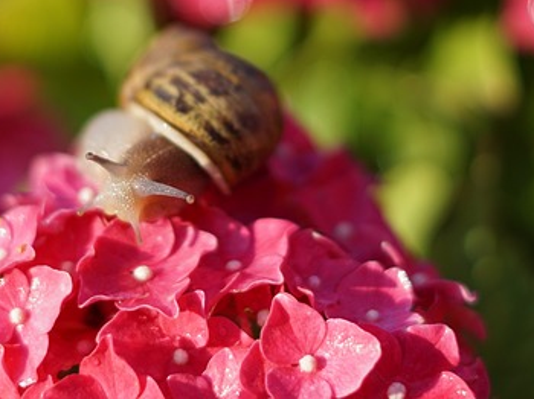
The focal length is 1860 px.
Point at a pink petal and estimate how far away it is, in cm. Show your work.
Position in the image: (376, 297)
Edge pixels: (337, 291), (412, 302)
Apparent span = sqrt((412 - 337)^2 + (302 - 291)^2) = 76 px
Real span ≈ 1.2 cm
Distance = focal length * real span / apparent span = 1860 * 1.2 / 76 = 29.4 cm
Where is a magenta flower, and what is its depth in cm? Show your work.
Position in the image: (171, 338)
Edge pixels: (99, 338), (249, 337)
Apparent span = sqrt((249 - 99)^2 + (338 - 337)^2) = 150 px
Real span ≈ 2.2 cm
Distance = focal length * real span / apparent span = 1860 * 2.2 / 150 = 27.3 cm
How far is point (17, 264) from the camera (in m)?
0.286
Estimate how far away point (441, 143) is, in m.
0.427
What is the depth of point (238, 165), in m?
0.300
